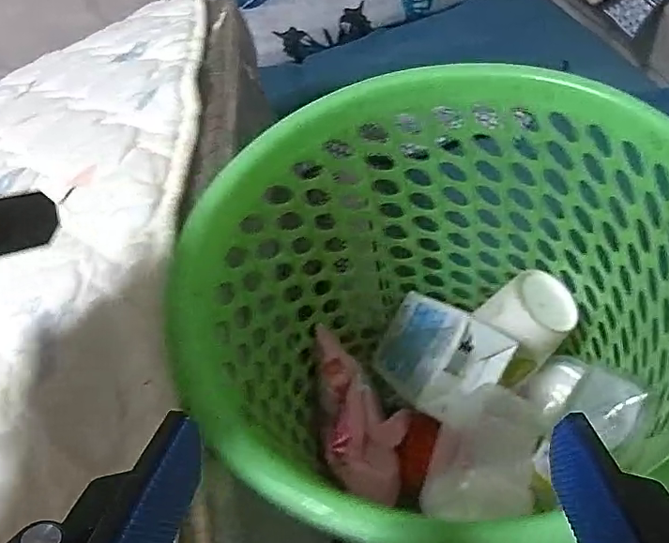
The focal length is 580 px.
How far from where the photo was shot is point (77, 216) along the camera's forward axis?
1.084 ft

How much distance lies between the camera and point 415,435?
327 mm

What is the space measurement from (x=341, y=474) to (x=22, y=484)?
0.175 metres

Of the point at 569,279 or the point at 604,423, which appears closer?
the point at 604,423

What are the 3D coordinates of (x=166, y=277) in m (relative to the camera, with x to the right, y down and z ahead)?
(-0.080, 0.003, 0.269)

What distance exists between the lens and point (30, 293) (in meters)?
0.290

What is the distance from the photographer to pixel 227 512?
8.01 inches

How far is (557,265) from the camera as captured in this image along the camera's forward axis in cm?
37.8

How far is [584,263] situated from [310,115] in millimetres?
201

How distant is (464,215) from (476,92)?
0.092 meters

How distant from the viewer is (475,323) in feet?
1.092

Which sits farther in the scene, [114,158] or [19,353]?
[114,158]

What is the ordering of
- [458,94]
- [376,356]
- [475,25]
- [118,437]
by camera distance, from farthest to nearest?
[475,25]
[376,356]
[458,94]
[118,437]

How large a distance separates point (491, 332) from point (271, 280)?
13.2 cm

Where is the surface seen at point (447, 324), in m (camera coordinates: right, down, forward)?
(0.068, 0.032, 0.346)

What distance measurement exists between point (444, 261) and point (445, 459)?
0.158m

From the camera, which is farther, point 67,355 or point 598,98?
point 598,98

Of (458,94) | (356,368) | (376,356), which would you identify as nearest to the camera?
(458,94)

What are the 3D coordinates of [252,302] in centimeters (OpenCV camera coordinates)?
(-4.3, 1.6, 30.2)

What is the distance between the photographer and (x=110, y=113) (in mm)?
425

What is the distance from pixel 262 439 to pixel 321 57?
3.389 ft

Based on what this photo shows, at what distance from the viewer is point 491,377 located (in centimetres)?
33.0

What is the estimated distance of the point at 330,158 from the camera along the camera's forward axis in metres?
0.330
